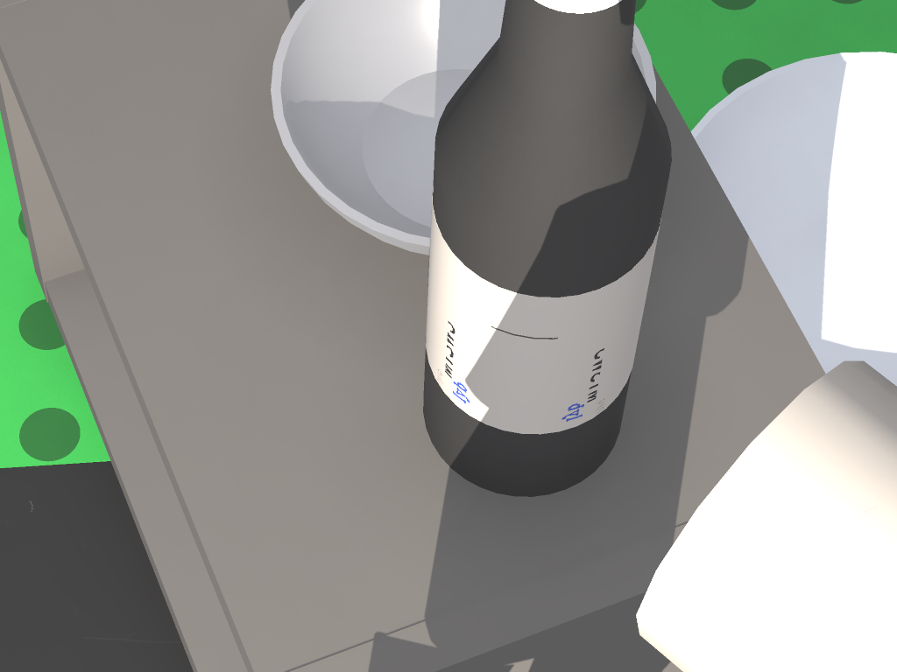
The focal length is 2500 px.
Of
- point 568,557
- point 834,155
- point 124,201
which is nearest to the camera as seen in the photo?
point 568,557

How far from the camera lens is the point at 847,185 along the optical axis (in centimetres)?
101.3

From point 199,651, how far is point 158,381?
17.2cm

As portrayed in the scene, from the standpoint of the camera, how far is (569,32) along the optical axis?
22.26 inches

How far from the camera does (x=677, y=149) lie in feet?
2.625

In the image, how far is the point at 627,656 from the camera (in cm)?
76.3

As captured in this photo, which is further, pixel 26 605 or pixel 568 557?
pixel 26 605

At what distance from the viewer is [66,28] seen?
816mm

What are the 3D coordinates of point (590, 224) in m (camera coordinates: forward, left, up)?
(0.613, -0.035, 0.027)

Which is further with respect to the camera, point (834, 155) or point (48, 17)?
point (834, 155)

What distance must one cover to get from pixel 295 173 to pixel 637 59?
0.372 feet

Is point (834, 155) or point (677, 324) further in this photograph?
point (834, 155)

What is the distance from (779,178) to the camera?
100.7 centimetres

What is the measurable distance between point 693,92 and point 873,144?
7.9 centimetres

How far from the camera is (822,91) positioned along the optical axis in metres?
1.005

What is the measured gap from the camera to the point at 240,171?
79.1 centimetres

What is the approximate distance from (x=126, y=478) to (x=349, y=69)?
8.24 inches

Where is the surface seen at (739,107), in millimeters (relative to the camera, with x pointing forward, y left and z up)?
(992, -116, 91)

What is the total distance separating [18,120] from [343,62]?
0.143m

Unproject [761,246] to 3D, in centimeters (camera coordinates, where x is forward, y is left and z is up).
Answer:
(99.8, -12.5, 3.6)

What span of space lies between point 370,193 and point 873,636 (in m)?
0.426

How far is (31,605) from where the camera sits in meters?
0.917

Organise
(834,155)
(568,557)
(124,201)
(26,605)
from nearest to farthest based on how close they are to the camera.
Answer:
(568,557) → (124,201) → (26,605) → (834,155)
